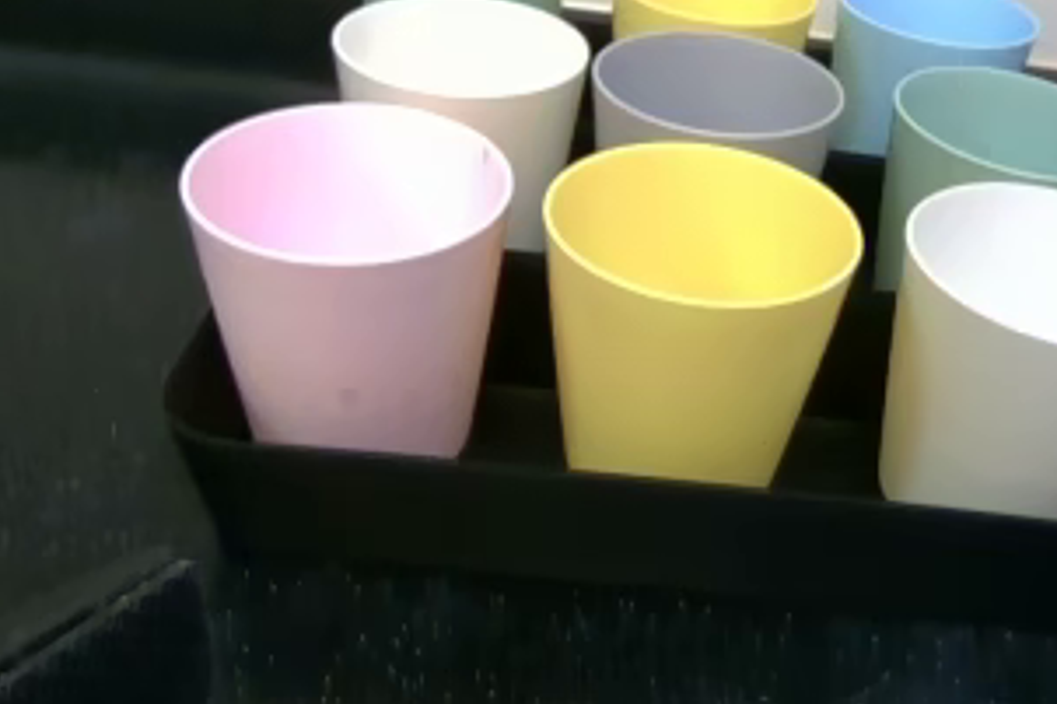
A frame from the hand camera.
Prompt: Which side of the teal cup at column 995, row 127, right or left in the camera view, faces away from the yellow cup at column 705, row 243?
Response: right

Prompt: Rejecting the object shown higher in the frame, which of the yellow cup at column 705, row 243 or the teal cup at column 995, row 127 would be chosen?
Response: the yellow cup

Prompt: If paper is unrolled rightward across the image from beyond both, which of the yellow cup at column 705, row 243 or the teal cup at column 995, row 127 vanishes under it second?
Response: the teal cup

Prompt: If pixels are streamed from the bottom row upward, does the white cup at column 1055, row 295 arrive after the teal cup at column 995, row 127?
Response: no

